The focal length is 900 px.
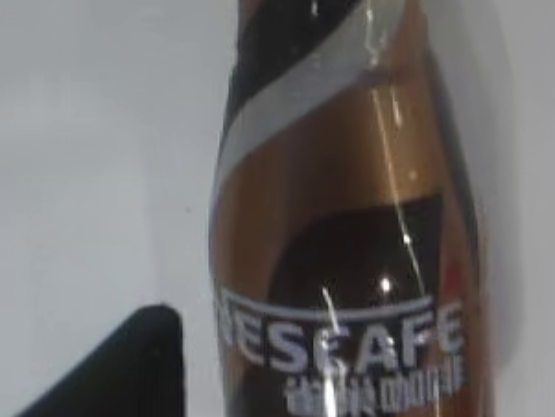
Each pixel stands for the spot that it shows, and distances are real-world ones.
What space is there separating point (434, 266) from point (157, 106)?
0.268ft

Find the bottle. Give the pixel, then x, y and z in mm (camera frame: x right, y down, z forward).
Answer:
[342,181], at (11, -5, 160)

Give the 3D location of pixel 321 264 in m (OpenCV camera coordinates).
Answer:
(0.008, 0.010, 0.163)

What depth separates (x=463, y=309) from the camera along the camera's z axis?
17.2cm

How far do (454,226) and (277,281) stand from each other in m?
0.034

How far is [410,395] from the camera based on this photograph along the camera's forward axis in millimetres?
170

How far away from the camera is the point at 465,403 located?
17.8 cm

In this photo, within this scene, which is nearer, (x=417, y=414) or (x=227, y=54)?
(x=417, y=414)

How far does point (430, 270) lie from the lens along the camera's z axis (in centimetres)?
16.5

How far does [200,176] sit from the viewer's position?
220mm

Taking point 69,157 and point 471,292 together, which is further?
point 69,157

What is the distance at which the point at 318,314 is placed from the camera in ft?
0.541

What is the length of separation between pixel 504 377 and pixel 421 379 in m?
0.072

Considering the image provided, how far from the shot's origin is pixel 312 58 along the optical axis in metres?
0.159

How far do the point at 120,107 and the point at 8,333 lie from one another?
0.071 metres

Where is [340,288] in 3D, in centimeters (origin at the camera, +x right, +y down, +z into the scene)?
(1.1, 1.4, 16.3)

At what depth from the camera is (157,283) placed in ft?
0.767

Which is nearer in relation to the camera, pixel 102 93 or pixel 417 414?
pixel 417 414
